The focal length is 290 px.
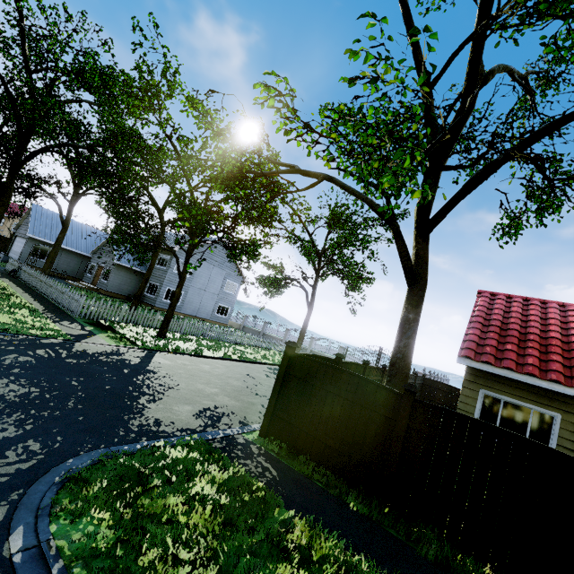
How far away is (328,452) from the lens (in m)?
6.02

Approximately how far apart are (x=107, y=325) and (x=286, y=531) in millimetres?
13638

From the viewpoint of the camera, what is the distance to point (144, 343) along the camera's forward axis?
1273 cm

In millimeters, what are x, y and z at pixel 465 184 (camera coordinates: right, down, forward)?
(5148, -2955, 8258)

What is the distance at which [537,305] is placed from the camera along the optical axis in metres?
11.4

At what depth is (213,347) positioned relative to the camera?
17.4 meters

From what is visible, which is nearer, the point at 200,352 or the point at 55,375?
the point at 55,375

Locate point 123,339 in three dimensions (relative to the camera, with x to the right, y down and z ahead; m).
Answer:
(-7.12, 2.28, 12.48)

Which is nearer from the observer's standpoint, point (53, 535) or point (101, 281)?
point (53, 535)

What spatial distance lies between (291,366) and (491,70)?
37.5 ft

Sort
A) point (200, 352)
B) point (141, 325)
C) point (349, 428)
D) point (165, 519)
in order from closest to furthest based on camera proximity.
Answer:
point (165, 519) → point (349, 428) → point (200, 352) → point (141, 325)

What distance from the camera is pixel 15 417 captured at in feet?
15.3

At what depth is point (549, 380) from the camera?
27.9ft

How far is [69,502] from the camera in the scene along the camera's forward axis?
3352 mm

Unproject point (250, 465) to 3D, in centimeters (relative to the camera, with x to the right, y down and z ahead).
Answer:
(-69, 339, 546)

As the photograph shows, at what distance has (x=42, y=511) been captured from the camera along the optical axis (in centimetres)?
312

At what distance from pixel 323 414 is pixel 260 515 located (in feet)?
8.55

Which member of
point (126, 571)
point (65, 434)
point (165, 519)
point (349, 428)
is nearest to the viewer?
point (126, 571)

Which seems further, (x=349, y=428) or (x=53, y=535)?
(x=349, y=428)

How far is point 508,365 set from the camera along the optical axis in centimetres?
895

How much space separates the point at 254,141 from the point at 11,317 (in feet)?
38.0

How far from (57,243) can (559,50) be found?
30.8 m

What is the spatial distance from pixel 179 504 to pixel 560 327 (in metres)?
12.8
